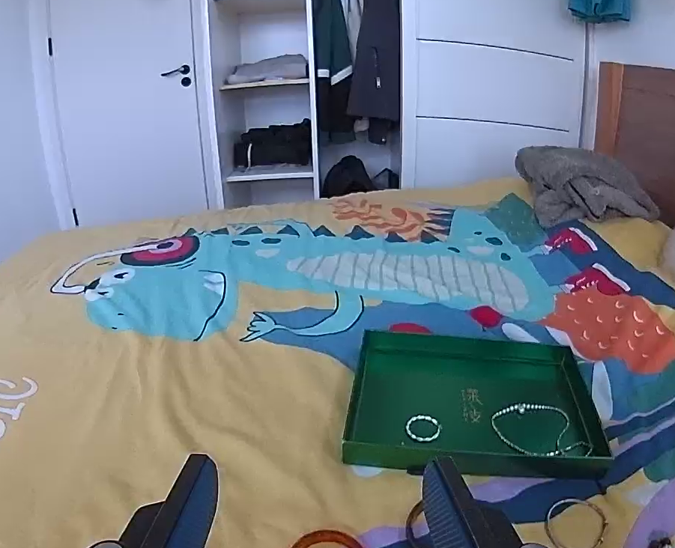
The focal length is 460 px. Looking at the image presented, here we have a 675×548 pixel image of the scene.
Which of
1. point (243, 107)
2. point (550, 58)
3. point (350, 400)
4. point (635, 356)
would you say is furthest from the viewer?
point (243, 107)

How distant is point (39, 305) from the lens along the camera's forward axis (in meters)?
0.814

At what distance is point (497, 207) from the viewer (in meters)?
1.224

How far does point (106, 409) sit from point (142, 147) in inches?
80.18

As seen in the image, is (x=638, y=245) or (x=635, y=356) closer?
(x=635, y=356)

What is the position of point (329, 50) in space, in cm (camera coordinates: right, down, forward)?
(-2.4, -87.0, 164.0)

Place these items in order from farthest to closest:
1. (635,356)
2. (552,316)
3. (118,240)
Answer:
1. (118,240)
2. (552,316)
3. (635,356)

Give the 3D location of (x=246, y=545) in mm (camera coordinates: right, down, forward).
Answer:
(-84, 249, 368)

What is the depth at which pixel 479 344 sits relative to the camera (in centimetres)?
61.9

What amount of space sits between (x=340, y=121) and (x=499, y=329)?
130.7cm

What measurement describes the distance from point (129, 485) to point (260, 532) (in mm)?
157

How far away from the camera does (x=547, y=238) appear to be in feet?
3.176

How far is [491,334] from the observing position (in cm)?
66.6

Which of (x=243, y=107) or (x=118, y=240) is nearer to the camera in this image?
(x=118, y=240)

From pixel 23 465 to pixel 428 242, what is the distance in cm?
88.4

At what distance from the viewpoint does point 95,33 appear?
1.956 meters

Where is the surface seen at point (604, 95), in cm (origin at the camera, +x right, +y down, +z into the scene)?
(92.8, -66.0, 134.0)

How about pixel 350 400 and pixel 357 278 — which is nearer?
pixel 350 400

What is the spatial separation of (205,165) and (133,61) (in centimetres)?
70.2

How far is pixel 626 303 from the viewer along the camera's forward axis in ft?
2.190

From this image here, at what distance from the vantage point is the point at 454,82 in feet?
5.212

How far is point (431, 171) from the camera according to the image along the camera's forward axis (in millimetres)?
1733

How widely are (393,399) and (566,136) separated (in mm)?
1572
